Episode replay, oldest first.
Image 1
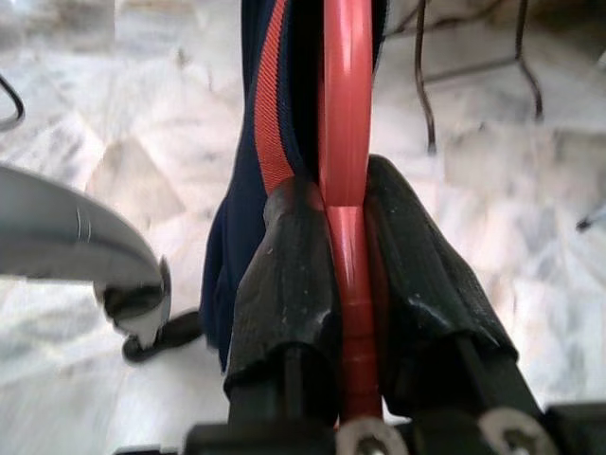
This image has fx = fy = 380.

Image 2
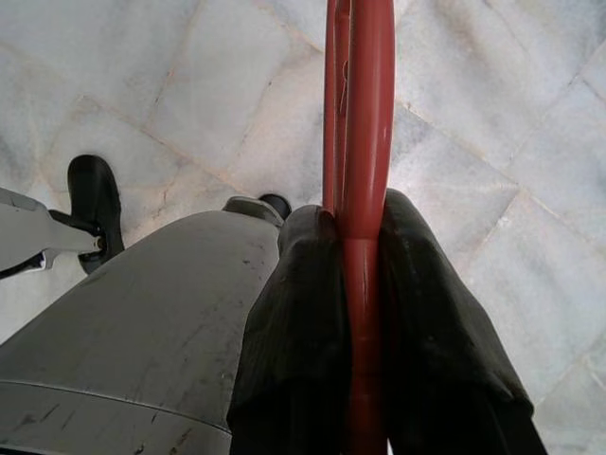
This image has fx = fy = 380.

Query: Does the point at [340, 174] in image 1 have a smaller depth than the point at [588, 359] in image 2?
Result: yes
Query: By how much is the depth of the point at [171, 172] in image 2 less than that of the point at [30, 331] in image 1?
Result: 24cm
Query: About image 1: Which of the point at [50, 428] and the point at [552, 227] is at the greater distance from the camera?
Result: the point at [552, 227]
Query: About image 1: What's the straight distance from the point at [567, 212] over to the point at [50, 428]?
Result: approximately 139cm
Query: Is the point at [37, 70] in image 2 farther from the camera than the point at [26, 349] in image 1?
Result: no
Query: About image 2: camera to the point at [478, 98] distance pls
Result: approximately 60cm
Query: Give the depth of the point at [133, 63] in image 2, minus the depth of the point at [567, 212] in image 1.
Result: -55cm
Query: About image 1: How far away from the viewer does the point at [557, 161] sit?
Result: approximately 122cm
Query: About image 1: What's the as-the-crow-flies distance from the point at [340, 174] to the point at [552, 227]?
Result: approximately 123cm
